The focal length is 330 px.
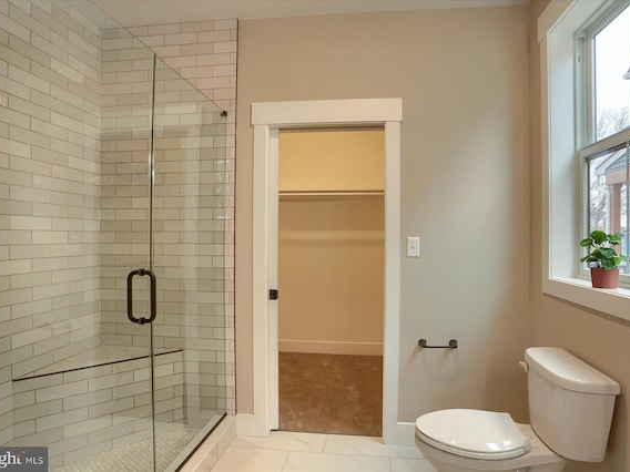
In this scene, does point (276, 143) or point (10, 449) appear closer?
point (10, 449)

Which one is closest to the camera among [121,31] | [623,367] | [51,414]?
[623,367]

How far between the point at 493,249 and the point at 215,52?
207cm

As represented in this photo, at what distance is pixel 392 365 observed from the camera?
191cm

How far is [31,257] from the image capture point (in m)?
1.83

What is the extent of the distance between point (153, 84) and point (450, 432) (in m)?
2.38

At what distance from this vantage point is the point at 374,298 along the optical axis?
329cm

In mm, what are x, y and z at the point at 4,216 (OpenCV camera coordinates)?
(-1496, -94, 1629)

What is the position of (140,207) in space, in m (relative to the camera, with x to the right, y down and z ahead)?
(-1.09, -0.18, 2.09)

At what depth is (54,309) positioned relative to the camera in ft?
6.44

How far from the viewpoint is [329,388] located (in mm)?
2659

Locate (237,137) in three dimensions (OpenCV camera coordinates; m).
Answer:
(-0.48, -0.61, 2.05)

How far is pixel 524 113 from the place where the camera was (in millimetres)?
1820

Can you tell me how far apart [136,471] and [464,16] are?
9.97ft

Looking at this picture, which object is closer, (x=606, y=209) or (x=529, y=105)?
(x=606, y=209)

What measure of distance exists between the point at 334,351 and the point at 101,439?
2.09m

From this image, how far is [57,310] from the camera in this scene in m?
1.98

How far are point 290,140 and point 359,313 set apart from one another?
1.93m

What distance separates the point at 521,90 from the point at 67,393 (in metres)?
3.04

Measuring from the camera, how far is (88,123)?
2.12 meters

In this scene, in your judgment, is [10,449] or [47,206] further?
[47,206]

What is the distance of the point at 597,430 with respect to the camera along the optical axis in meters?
1.14

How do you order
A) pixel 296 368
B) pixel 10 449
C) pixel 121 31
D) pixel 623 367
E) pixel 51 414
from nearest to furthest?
pixel 623 367, pixel 10 449, pixel 51 414, pixel 121 31, pixel 296 368
